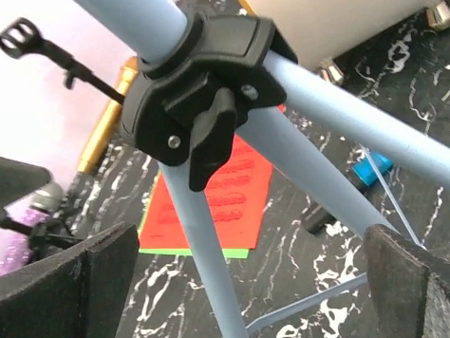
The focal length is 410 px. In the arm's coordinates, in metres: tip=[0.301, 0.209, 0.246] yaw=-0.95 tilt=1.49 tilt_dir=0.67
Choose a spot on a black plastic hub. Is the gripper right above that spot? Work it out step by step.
Black plastic hub: at (195, 92)
Spot straight below the gripper: (248, 231)
Offset right in the image ≈ 0.017 m, ignoring height (the point only appears left of the landing spot because of the viewpoint)
Offset up in the image ≈ 0.020 m
Image right, in the arm's axes = (cos(yaw), sin(yaw)) = (cos(-0.95), sin(-0.95)) = (0.582, -0.813)
Image up, in the arm's axes = (-sin(yaw), cos(yaw)) = (0.813, 0.582)
Move = offset right * image right + offset up * image up = 0.017 * (0.582, -0.813) + 0.020 * (0.813, 0.582) = (0.026, -0.002) m
Goal = tip + move = (0.301, 0.209) + (0.026, -0.002) = (0.327, 0.207) m
Distance to move = sqrt(0.026^2 + (-0.002)^2) = 0.026 m
Lined up (within 0.02 m)? 0.026 >= 0.02, so no
